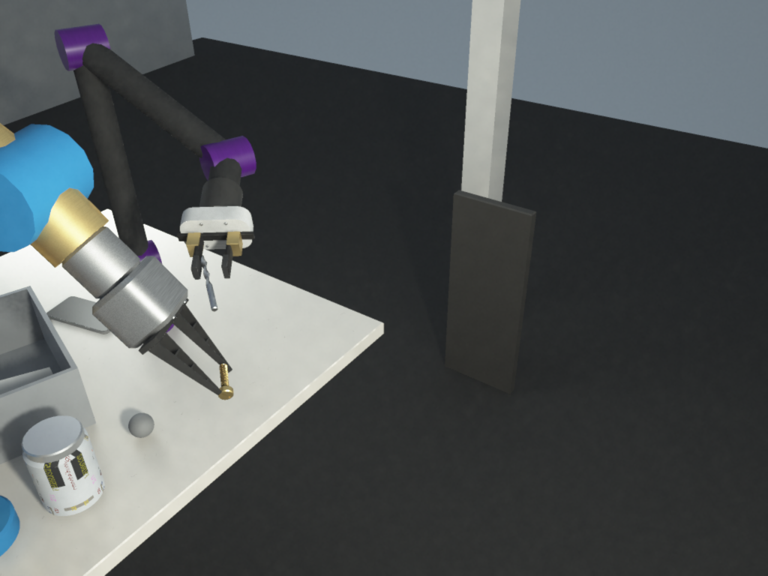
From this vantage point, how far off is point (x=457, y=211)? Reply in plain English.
222 cm, roughly.
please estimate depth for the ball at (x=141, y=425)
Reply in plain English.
About 110 cm from the camera.
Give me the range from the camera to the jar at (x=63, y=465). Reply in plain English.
The jar at (x=63, y=465) sits about 94 cm away.
